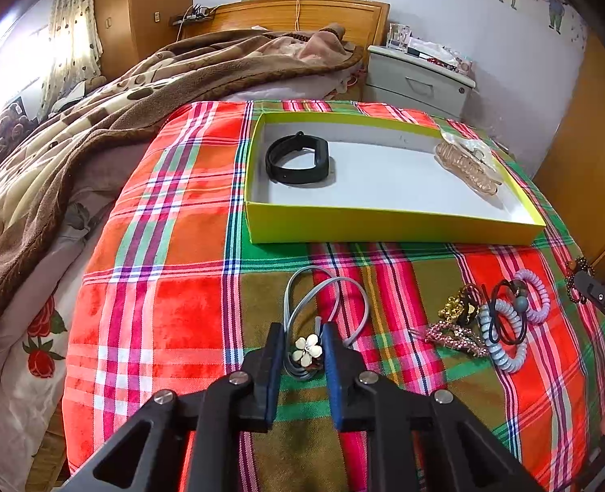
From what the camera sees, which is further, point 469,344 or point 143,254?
point 143,254

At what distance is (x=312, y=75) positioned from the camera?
1.756 ft

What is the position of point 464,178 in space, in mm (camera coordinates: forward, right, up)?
(226, 177, 78)

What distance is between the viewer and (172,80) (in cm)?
56.8

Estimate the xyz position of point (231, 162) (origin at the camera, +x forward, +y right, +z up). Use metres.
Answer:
(0.217, -0.066, 0.079)

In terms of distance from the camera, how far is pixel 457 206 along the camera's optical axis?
19.8cm

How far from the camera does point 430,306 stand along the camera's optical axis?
0.449 ft

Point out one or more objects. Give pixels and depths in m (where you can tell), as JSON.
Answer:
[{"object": "black band", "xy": [298, 159]}, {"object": "yellow-green tray", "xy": [387, 225], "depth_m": 0.149}, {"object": "plaid blanket", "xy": [176, 295], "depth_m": 0.129}, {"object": "grey cord hair tie", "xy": [306, 350]}]

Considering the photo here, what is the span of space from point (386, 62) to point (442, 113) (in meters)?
0.271

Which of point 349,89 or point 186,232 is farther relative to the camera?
point 349,89

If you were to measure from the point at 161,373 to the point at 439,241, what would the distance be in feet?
0.652

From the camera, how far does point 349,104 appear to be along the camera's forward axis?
1.099 feet

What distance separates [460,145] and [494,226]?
0.442 ft

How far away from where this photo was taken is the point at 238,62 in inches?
17.89

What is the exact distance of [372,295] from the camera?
0.139 metres

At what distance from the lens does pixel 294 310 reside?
13.0 centimetres

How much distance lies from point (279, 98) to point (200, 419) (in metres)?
0.580

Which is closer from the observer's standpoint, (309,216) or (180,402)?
(180,402)
